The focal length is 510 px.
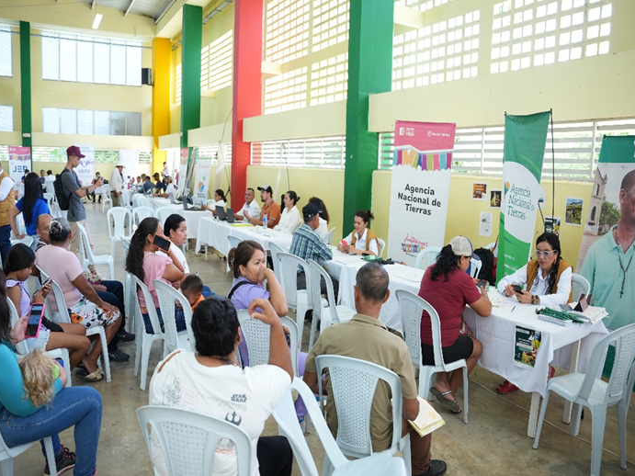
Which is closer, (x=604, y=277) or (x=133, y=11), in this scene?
(x=604, y=277)

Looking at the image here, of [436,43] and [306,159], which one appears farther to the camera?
[306,159]

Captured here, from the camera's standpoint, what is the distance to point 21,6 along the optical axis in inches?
688

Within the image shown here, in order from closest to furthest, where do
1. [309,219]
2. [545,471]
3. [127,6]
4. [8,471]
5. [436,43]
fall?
[8,471] → [545,471] → [309,219] → [436,43] → [127,6]

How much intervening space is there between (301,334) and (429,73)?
4.68 m

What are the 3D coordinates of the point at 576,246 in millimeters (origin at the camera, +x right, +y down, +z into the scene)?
(2386, 81, 4779)

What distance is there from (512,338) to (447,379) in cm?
55

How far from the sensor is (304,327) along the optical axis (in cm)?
499

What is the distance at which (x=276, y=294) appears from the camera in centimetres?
294

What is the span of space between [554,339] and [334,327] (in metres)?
1.53

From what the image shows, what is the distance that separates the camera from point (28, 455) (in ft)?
8.78

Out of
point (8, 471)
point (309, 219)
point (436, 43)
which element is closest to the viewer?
point (8, 471)

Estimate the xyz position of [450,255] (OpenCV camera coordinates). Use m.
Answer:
(0.83, 0.11, 3.21)

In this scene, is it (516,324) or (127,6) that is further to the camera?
(127,6)

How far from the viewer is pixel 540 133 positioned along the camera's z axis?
4.19 meters

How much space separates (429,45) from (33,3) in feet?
53.6

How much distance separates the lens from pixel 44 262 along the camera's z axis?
3.44m

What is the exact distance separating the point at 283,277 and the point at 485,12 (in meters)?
4.30

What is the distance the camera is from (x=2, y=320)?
1.94 meters

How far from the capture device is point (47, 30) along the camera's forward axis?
18469 millimetres

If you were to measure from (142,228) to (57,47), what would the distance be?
18.7 meters

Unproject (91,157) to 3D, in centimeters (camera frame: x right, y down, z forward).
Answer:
(-758, -270, 1691)

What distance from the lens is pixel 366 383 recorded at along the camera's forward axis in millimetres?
2069
